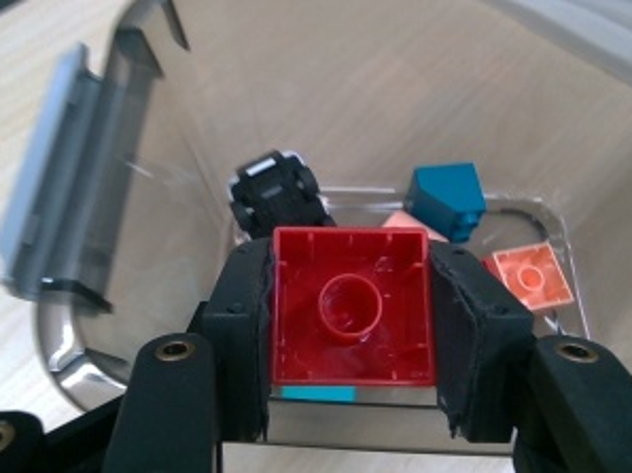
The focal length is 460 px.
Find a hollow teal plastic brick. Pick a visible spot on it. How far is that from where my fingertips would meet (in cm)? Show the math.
Where the fingertips would meet: at (349, 281), depth ≈ 11.2 cm
Hollow teal plastic brick: at (446, 200), depth ≈ 23.2 cm
Forward = object depth - fingertip depth = 23.2 - 11.2 = 12.0 cm
Right of the fingertips ≈ 6.1 cm
Down from the fingertips ≈ -3.4 cm
Total distance = √(forward² + right² + down²) = √(12.0² + 6.1² + (-3.4)²) = 13.9 cm
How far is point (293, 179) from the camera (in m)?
0.221
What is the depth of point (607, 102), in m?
0.305
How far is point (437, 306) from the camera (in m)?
0.094
